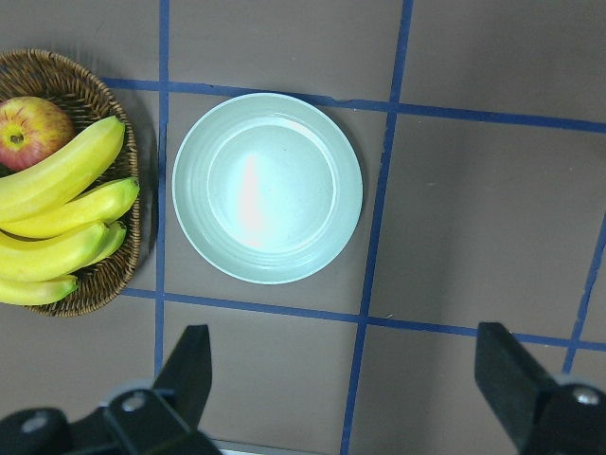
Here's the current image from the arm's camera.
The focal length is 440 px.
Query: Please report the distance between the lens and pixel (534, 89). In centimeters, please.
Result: The camera is 43.5 cm from pixel (534, 89).
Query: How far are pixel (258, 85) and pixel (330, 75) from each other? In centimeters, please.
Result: Somewhere around 7.4 cm.
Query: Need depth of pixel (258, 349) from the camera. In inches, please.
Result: It's roughly 20.7 in from the lens.
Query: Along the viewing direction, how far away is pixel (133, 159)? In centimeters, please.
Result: Around 44.0 cm.
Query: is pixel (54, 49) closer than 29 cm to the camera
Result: no
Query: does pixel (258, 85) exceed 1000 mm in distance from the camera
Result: no
